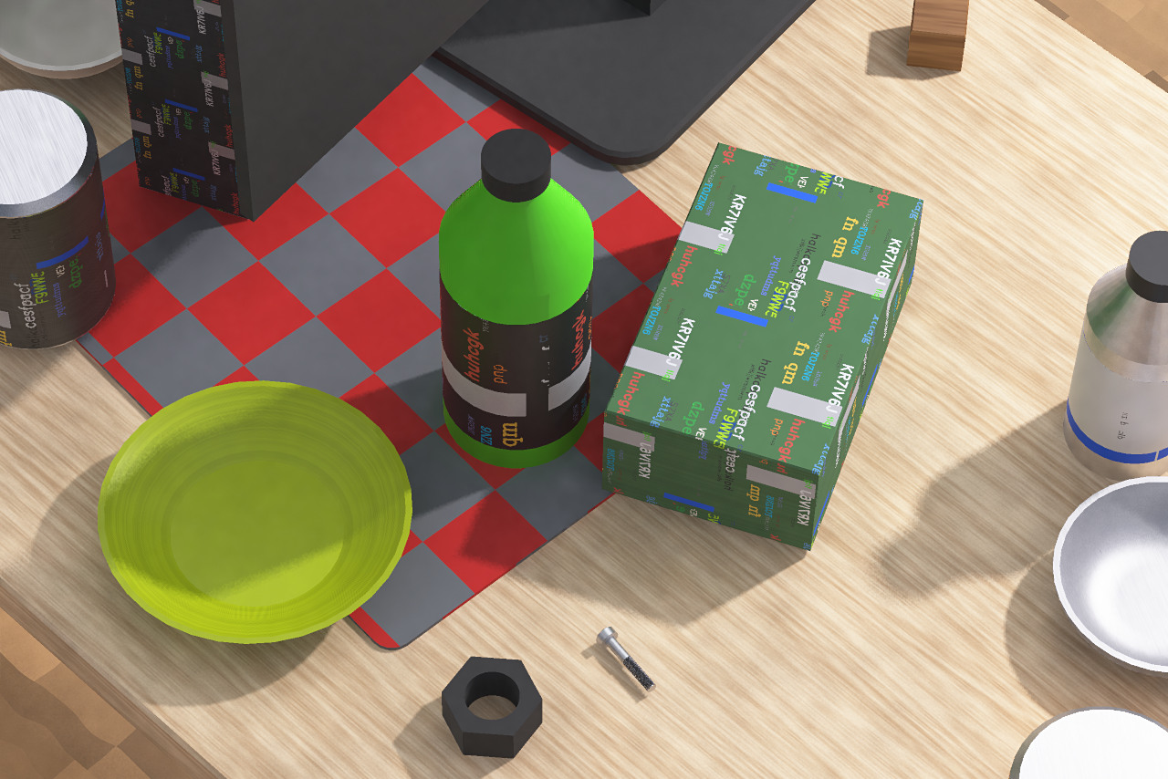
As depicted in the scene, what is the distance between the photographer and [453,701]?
67.30 inches

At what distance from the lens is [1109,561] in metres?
1.774

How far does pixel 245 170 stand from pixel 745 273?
0.233 metres

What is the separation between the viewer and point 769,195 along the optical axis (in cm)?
181.4

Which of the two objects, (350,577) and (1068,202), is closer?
(350,577)

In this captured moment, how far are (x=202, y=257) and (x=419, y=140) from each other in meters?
0.125

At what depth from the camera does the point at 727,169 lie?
1823 millimetres

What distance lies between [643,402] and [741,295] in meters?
0.075

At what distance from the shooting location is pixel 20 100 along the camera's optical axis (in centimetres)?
178.1

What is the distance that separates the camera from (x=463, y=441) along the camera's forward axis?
180.2 cm

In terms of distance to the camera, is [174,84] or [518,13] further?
[518,13]

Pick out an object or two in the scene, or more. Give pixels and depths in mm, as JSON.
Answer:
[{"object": "nut", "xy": [488, 683], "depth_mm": 1726}, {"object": "bolt", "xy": [624, 657], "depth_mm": 1739}]

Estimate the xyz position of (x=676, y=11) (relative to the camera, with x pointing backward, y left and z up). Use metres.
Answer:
(-1.948, -0.046, 0.188)

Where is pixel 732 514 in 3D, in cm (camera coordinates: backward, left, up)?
(-177.5, -6.7, -5.6)

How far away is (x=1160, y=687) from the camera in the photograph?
5.716 ft

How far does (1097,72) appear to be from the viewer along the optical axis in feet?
6.382

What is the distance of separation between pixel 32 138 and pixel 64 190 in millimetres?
33
